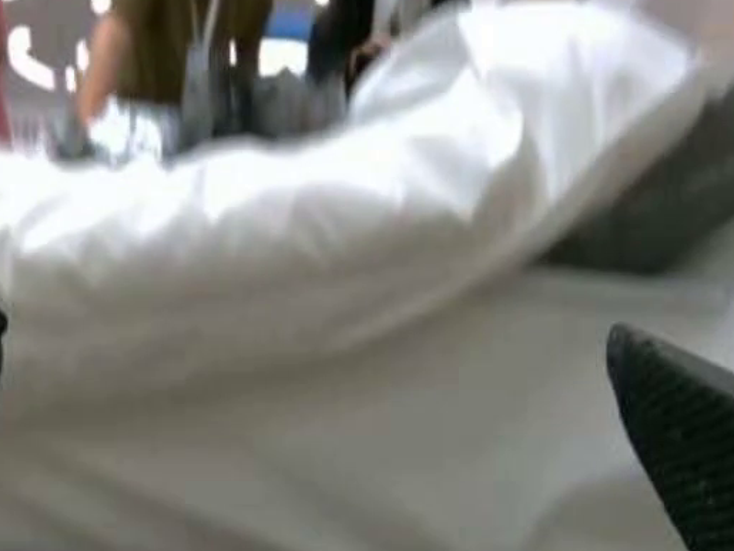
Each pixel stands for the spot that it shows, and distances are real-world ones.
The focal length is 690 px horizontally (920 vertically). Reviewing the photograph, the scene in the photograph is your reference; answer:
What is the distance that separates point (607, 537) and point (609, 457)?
0.046m

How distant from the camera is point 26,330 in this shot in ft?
1.350

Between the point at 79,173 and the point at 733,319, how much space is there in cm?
51.3

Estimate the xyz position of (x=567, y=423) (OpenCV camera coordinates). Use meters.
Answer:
(0.149, 0.085, 0.549)

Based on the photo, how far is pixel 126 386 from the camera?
44.3cm

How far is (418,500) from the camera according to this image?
516mm

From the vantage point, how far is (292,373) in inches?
19.19

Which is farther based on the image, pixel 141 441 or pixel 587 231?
pixel 587 231

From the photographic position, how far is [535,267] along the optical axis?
569 mm

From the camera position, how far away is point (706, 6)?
3.668 feet

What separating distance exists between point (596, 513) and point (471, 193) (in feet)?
0.675

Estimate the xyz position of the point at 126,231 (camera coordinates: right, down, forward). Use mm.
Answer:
(-154, -21, 432)

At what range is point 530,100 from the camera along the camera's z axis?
0.580 meters

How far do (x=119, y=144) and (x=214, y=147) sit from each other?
2.90 inches

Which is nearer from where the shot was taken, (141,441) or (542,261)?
(141,441)

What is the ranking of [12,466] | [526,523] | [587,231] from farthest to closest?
[587,231] > [526,523] > [12,466]

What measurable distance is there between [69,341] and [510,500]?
328mm

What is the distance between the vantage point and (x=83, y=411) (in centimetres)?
44.3

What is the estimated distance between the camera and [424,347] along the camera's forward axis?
0.520m

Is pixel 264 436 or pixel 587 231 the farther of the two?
pixel 587 231

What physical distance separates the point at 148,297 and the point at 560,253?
0.376 meters

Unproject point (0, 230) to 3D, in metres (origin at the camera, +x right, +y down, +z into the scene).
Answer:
(-0.233, -0.023, 0.417)

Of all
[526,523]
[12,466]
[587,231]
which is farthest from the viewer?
[587,231]
